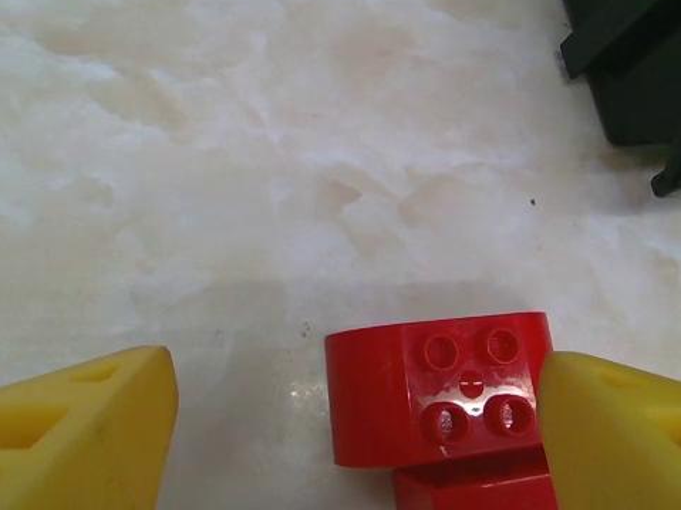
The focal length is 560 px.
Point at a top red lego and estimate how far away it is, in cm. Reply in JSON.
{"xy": [434, 389], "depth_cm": 13.1}
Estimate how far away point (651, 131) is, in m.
0.171
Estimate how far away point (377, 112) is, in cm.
17.8
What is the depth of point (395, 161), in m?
0.173
